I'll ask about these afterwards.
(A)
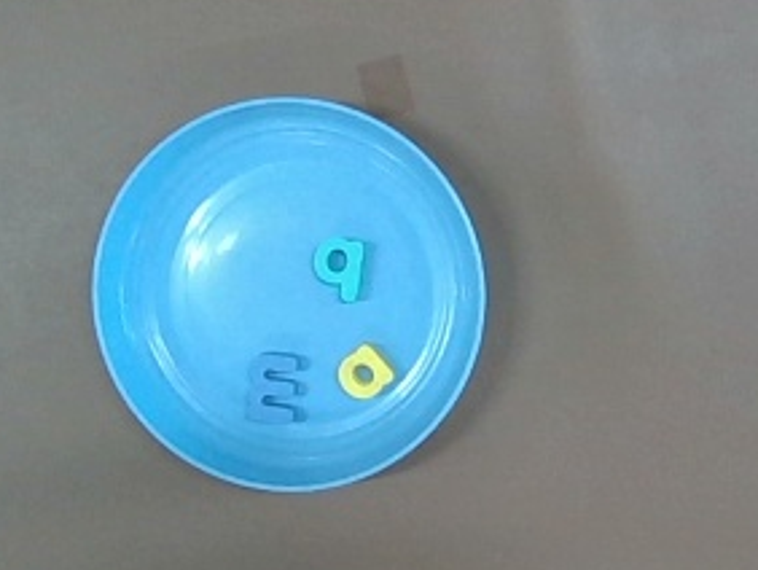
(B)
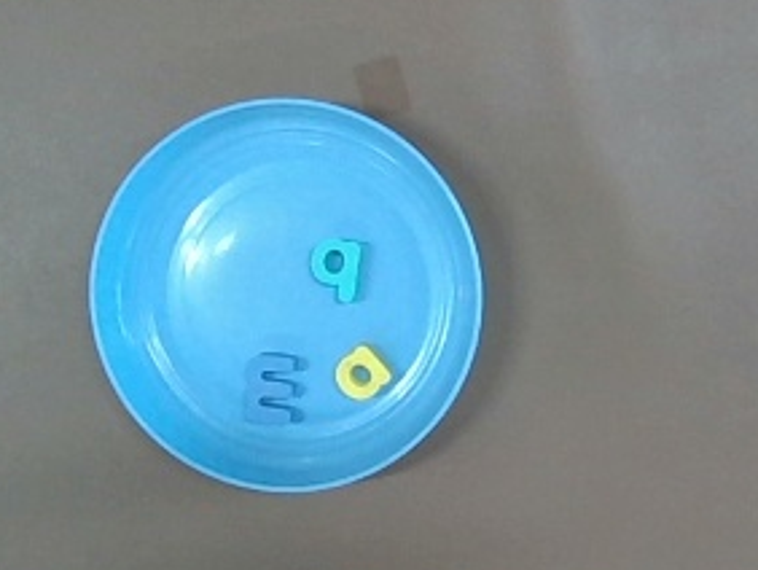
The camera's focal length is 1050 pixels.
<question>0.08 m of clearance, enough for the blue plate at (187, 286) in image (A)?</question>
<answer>no</answer>
